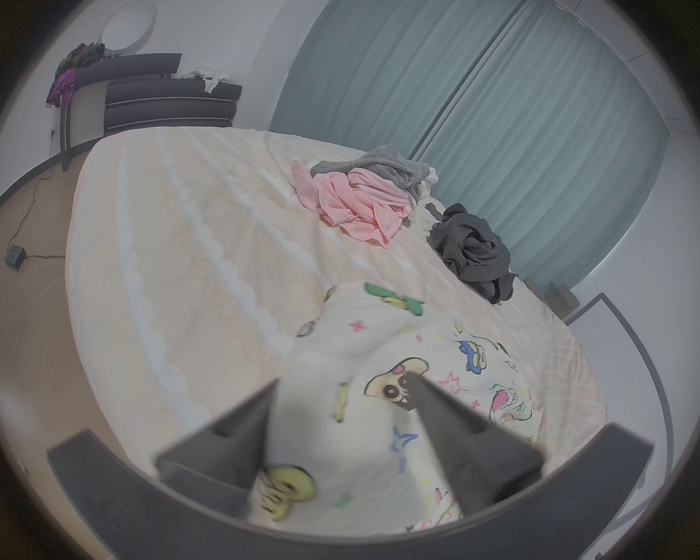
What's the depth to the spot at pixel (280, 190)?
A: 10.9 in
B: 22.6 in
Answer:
A
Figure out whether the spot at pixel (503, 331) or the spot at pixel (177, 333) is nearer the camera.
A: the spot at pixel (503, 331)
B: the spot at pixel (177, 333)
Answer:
B
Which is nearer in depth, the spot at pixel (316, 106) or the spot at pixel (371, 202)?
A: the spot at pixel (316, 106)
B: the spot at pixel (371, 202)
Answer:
B
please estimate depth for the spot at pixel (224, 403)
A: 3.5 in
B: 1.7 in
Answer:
A
